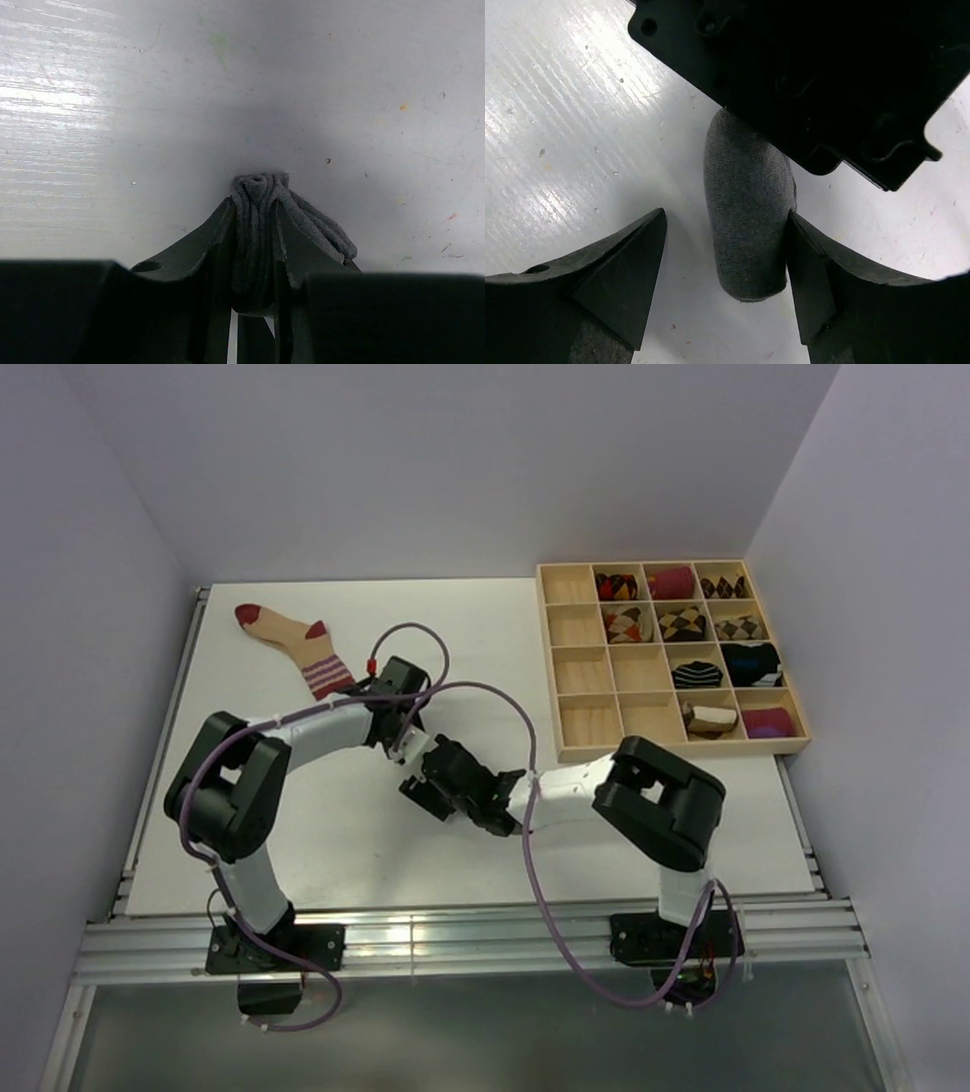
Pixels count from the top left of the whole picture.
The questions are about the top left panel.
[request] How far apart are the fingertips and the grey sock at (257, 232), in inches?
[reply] 0.5
